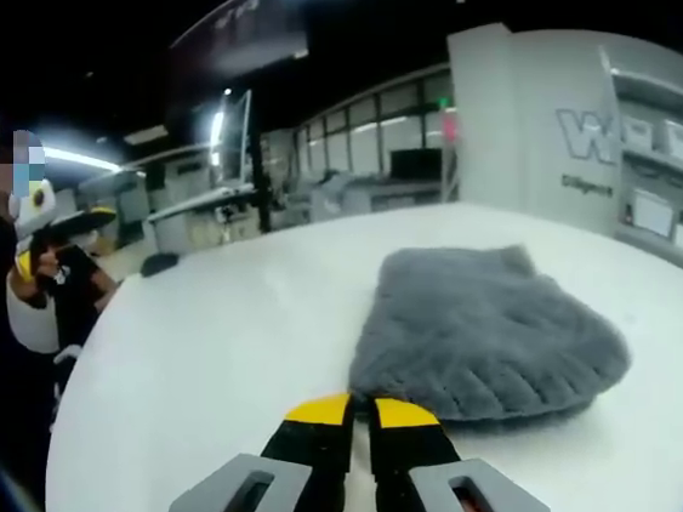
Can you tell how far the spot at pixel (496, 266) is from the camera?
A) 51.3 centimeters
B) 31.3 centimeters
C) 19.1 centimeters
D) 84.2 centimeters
C) 19.1 centimeters
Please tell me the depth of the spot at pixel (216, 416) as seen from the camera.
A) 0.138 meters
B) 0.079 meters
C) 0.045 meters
A) 0.138 meters
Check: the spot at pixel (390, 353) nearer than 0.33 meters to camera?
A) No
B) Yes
B) Yes
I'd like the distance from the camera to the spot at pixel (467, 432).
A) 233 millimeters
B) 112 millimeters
B) 112 millimeters
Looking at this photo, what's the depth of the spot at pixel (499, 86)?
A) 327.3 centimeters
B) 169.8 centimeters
B) 169.8 centimeters
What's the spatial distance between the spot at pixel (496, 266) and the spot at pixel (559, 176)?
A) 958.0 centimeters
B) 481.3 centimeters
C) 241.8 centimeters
C) 241.8 centimeters
